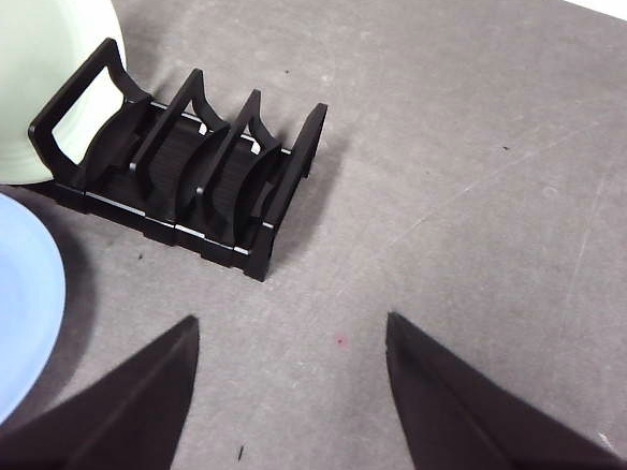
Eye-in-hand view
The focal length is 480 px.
**Question:** Is 70 centimeters more than the distance from the fingertips to the blue plate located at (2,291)? Format: JSON
**Answer:** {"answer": true}

**Question:** Is 9.8 centimeters more than the distance from the fingertips to the black dish rack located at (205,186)? Format: JSON
**Answer:** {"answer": false}

